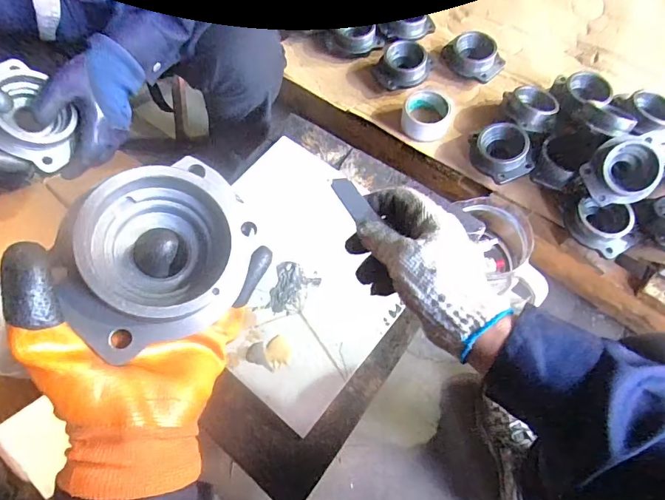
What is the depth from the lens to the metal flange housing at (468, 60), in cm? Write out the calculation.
Edges: (456, 36), (492, 79)
Actual size across the line of sight ~ 11.4 cm
Size in pixels = sqrt((492 - 456)**2 + (79 - 36)**2) = 56 px
Focal length ~ 430 px
Depth = focal length * actual size / size in pixels = 430 * 11.4 / 56 = 87.5 cm
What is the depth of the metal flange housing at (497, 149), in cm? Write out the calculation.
Edges: (468, 153), (532, 153)
Actual size across the line of sight ~ 11.7 cm
Size in pixels = 532 - 468 = 64 px
Depth = focal length * actual size / size in pixels = 430 * 11.7 / 64 = 78.6 cm
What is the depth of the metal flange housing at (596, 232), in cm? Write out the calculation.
Edges: (564, 222), (635, 222)
Actual size across the line of sight ~ 12.2 cm
Size in pixels = 635 - 564 = 71 px
Depth = focal length * actual size / size in pixels = 430 * 12.2 / 71 = 73.9 cm
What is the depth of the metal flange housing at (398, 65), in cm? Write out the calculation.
Edges: (373, 66), (431, 66)
Actual size across the line of sight ~ 11.9 cm
Size in pixels = 431 - 373 = 58 px
Depth = focal length * actual size / size in pixels = 430 * 11.9 / 58 = 88.2 cm
